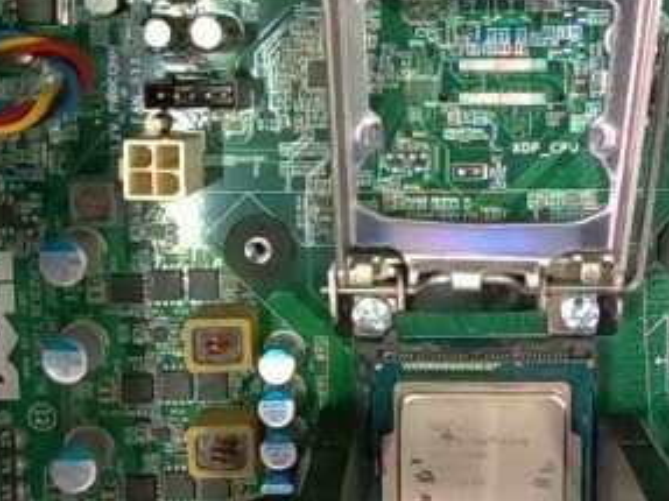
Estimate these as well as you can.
How wide should I open the fingers to get around the white connector (m)? Leave out the unit.

0.013

How far away does the white connector sit from the point where this was shot (m)? Leave out the unit.

0.148

Report the depth value at the cpu. [m] Leave out the unit.

0.157

